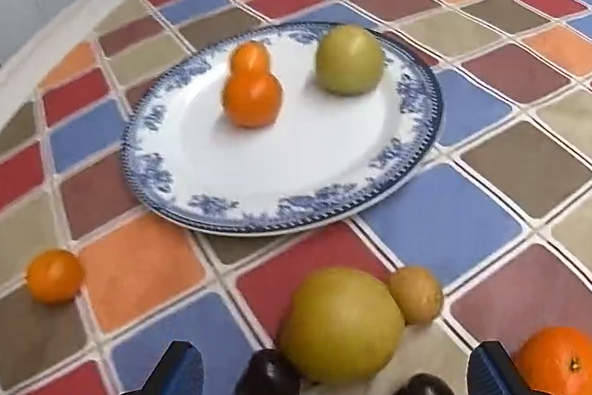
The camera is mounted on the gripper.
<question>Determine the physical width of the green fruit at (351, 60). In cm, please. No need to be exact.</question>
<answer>5 cm</answer>
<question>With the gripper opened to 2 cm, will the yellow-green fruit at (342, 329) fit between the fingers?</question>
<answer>No</answer>
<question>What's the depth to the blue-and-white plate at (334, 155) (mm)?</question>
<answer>277 mm</answer>
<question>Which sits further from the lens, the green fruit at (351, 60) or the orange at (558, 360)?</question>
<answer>The green fruit</answer>
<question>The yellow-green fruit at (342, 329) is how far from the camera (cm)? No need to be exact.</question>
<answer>17 cm</answer>
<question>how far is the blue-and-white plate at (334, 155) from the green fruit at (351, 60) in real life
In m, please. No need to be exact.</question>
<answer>0.07 m</answer>
